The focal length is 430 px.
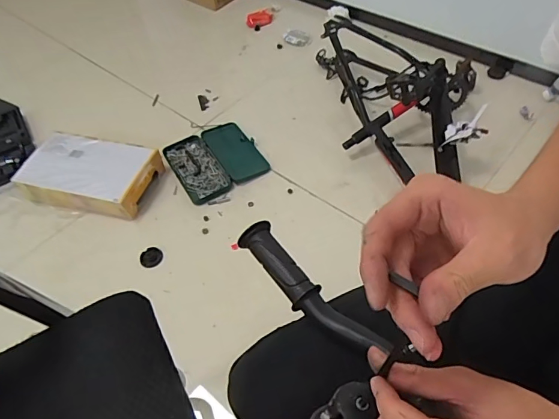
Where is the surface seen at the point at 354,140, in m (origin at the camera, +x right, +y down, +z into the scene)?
(0.208, -0.190, 1.187)

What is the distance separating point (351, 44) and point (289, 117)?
308 mm

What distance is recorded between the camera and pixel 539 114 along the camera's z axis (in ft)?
4.106

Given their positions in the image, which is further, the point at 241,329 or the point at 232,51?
the point at 232,51

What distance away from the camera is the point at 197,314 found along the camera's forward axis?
96.5cm

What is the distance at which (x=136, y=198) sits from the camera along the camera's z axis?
112.8 centimetres

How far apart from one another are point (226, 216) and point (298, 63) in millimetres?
697

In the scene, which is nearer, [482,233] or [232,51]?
[482,233]

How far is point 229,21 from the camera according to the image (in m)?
1.715

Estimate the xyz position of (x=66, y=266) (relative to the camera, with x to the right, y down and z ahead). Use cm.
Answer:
(-51.7, 13.9, 106.4)

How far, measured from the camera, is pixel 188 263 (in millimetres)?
1062

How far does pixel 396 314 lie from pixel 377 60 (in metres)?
1.332

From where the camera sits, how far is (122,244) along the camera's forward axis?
1.107 metres

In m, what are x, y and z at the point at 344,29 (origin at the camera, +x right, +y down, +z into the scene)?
(0.201, -0.551, 1.317)

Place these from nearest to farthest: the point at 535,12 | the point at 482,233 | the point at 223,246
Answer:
the point at 482,233, the point at 223,246, the point at 535,12

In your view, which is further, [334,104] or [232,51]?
[232,51]

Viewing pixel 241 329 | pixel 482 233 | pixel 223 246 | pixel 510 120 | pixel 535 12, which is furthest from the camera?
pixel 535 12

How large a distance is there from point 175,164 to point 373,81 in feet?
2.289

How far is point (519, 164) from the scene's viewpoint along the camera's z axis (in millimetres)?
1129

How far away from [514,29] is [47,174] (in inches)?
60.63

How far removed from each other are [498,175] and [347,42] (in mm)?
621

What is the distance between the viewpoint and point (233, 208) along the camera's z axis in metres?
1.151

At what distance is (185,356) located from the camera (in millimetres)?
909
